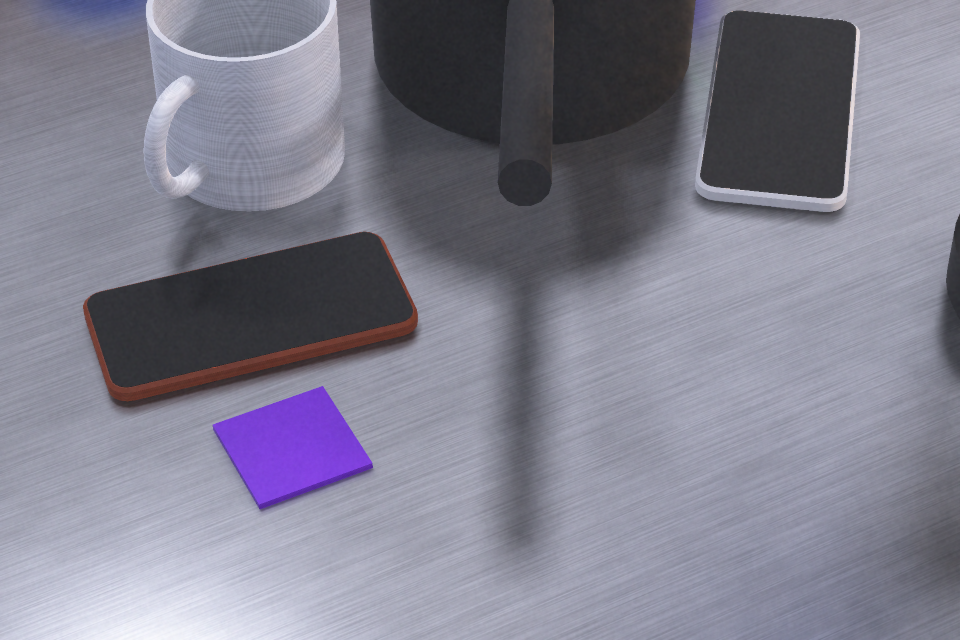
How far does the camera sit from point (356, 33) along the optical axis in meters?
1.183

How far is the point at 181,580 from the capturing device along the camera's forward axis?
2.987 feet

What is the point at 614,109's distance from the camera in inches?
43.71

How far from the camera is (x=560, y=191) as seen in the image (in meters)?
1.088

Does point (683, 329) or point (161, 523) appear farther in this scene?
point (683, 329)

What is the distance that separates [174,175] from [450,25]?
0.152 meters

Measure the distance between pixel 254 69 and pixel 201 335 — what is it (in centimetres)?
12.4

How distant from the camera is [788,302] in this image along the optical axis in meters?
1.029

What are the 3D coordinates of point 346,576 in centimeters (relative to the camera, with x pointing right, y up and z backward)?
(-5.4, -10.4, -91.2)

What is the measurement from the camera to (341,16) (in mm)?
1194

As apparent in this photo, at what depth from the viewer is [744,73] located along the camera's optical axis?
114.2cm

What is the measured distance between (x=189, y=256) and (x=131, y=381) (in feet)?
0.306

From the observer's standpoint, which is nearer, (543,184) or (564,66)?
(543,184)

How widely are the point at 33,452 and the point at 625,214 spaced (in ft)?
0.995

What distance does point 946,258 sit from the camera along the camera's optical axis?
1.051 m

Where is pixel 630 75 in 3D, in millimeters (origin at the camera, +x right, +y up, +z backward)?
(74, 120, -1101)

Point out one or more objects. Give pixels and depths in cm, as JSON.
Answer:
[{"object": "mug", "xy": [244, 104], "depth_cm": 103.4}, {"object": "phone", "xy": [247, 315], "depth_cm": 101.3}]
